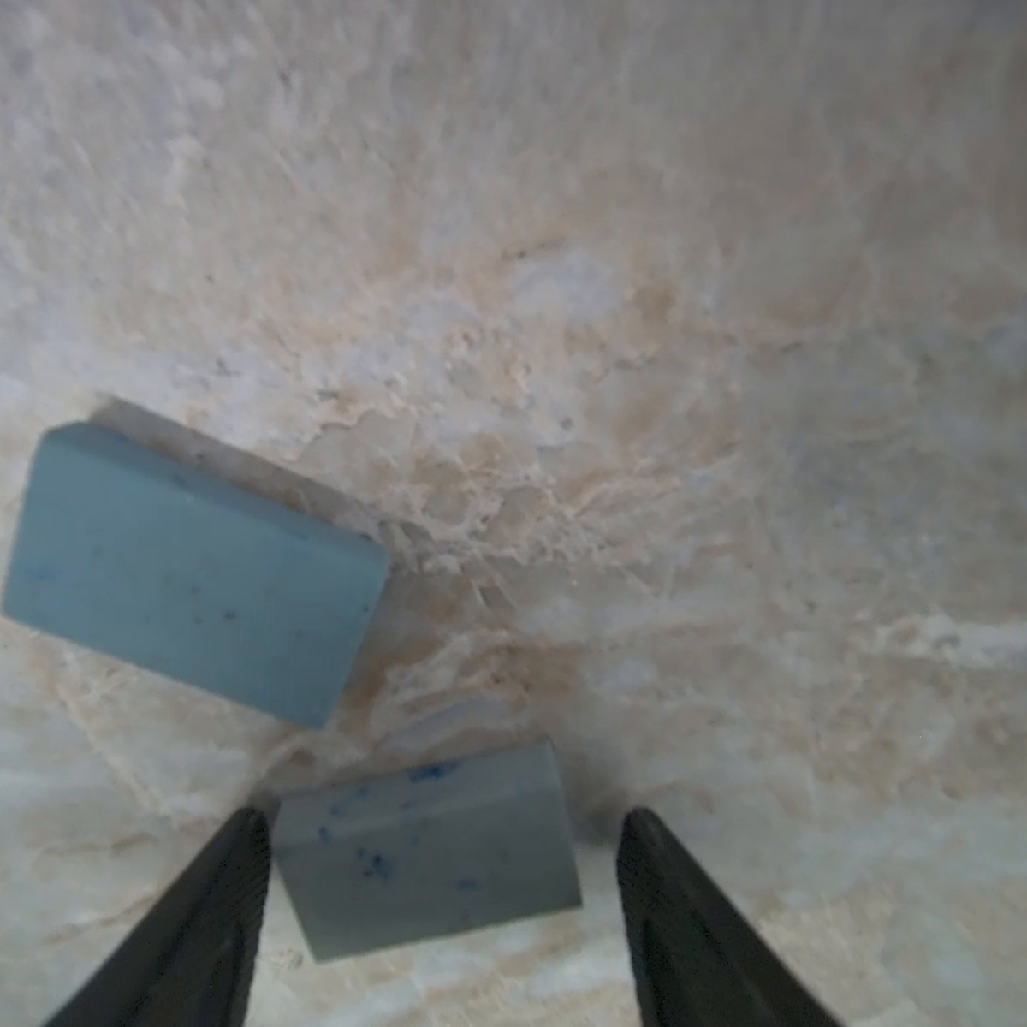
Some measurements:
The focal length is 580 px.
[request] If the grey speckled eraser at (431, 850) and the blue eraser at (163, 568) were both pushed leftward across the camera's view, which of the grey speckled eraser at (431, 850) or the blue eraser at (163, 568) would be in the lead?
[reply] the blue eraser
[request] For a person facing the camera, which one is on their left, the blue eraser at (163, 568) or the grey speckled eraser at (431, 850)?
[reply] the grey speckled eraser
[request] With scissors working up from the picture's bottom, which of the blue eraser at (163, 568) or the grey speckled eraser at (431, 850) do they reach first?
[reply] the grey speckled eraser
